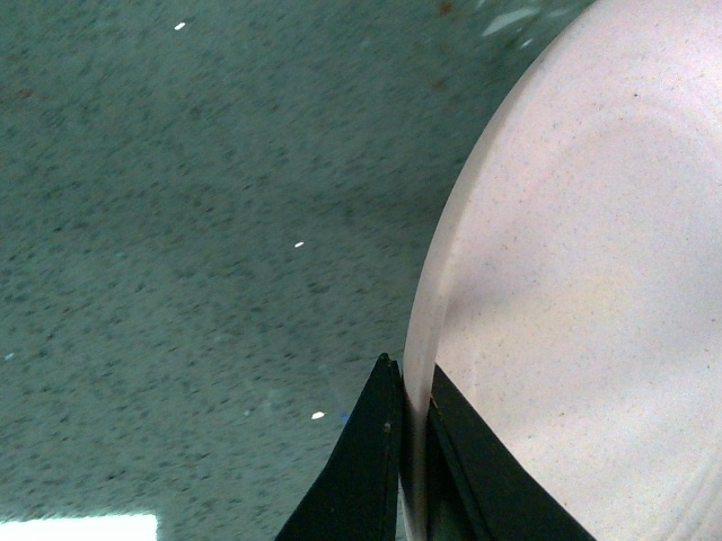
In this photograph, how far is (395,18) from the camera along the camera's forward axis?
233 millimetres

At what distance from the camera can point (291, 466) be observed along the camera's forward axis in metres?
0.21

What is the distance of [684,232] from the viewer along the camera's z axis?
0.447 feet

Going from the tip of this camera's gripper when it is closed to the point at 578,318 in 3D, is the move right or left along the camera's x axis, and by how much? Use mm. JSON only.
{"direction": "right", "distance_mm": 51}

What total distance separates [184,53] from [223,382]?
0.16m

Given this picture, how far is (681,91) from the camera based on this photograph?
12.7 cm

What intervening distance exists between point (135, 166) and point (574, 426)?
0.21 m

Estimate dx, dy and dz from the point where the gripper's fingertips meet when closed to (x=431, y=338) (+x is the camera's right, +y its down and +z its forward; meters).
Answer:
(0.004, -0.010, -0.019)

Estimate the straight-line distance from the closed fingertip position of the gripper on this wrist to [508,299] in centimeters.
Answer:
3.5

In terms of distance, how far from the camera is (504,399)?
0.12 m

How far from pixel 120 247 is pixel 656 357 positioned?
0.21 meters

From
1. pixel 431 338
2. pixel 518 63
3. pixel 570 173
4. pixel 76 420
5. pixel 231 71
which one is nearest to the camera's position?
pixel 431 338

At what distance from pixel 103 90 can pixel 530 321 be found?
0.21 m

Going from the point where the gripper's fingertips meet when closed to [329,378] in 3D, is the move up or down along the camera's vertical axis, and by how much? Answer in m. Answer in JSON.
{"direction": "down", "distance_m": 0.027}

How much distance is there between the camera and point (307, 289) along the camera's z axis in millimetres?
215

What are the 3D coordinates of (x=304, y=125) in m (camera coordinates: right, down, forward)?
(-0.028, -0.074, 0.221)

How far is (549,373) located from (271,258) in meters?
0.14

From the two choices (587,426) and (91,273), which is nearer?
(587,426)

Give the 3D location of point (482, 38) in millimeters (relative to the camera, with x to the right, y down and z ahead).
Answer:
(65, -128, 239)

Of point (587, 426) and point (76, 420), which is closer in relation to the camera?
point (587, 426)

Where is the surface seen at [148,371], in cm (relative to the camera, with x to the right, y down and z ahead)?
(-9.6, 4.2, 20.2)

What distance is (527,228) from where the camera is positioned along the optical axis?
114 millimetres

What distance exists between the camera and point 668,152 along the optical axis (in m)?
0.13

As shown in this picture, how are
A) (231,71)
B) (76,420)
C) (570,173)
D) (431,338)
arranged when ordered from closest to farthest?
(431,338) → (570,173) → (76,420) → (231,71)

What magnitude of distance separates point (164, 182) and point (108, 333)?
7.3cm

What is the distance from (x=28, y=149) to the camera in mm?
201

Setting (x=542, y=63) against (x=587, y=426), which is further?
(x=587, y=426)
